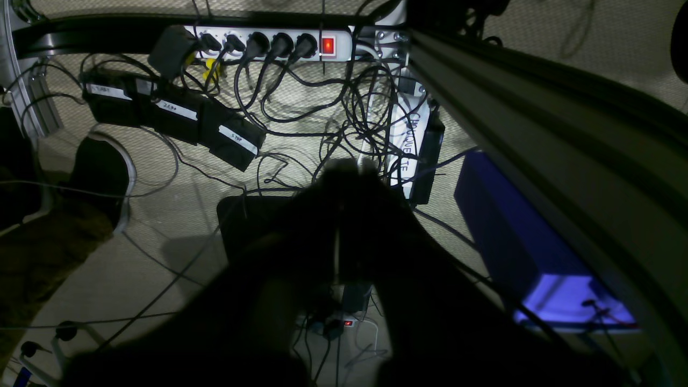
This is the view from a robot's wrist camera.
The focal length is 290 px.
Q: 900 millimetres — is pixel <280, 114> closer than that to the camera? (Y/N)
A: Y.
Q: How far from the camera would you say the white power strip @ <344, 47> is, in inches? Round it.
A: It's 22 inches away.
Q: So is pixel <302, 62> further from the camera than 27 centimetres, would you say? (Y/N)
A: Y.
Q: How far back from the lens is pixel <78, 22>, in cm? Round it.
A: Close to 55 centimetres.
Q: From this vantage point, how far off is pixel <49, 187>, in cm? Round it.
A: 73 centimetres, roughly.
